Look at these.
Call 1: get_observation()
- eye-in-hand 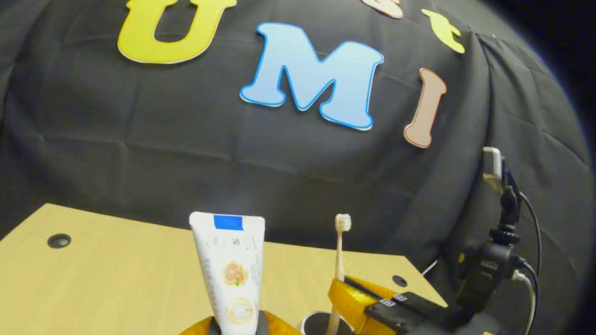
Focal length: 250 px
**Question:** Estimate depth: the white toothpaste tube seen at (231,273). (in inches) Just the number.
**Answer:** 3.8

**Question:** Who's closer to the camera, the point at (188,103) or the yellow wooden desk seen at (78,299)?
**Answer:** yellow wooden desk seen at (78,299)

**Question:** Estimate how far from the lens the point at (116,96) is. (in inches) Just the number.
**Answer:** 21.4

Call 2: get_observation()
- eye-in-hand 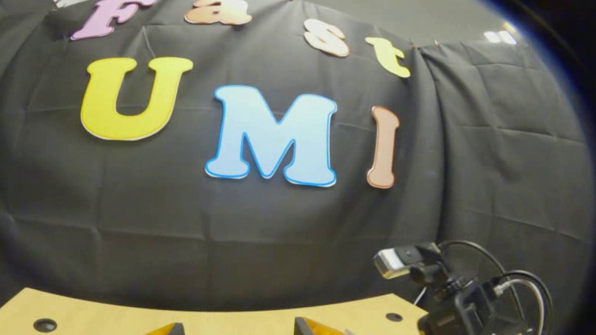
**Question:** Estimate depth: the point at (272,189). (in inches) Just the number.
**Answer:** 28.5

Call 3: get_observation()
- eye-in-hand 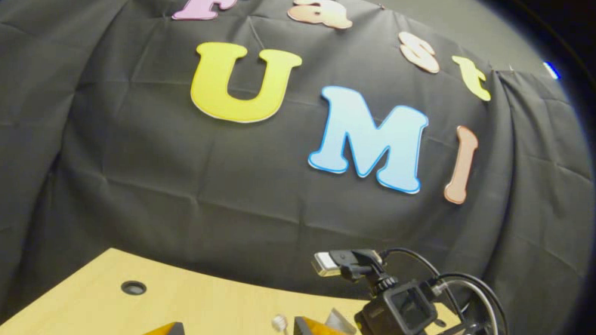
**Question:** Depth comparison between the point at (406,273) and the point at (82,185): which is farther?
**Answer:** point at (406,273)

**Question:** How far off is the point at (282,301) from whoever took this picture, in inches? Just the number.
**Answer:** 22.4

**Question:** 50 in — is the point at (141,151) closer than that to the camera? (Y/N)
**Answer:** Y

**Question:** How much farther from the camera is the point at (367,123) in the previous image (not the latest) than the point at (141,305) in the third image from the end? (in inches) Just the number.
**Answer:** 24.3

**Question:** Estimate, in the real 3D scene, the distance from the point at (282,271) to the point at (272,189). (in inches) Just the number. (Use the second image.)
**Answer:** 11.8

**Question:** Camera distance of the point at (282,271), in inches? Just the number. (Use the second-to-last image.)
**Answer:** 27.5

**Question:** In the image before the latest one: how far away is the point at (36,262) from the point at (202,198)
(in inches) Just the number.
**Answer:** 25.4

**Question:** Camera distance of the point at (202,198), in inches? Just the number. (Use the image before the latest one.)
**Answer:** 25.2

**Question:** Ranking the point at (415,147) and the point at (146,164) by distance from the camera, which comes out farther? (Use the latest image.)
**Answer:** point at (415,147)

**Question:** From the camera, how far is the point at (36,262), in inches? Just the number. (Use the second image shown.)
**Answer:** 14.2

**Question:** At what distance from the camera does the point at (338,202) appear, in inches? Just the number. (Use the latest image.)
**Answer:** 30.8

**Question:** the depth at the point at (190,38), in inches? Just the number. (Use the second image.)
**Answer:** 26.9

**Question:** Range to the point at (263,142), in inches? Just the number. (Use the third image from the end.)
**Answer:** 27.6

